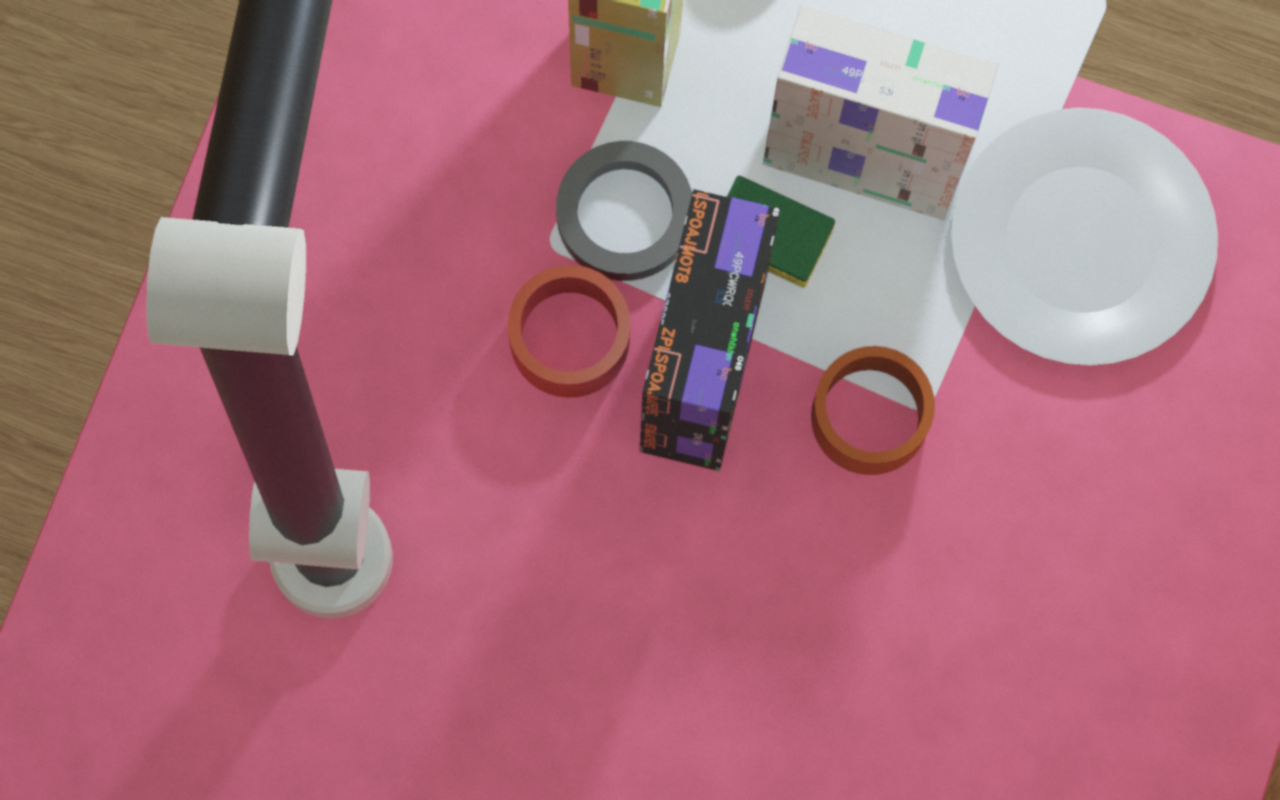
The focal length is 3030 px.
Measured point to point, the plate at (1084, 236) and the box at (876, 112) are 0.28 meters apart.
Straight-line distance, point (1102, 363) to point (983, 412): 0.10 meters.
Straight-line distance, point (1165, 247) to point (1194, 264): 0.03 meters.
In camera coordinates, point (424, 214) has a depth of 2.42 meters.
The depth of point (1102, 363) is 2.38 meters.
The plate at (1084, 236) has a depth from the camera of 2.42 meters.
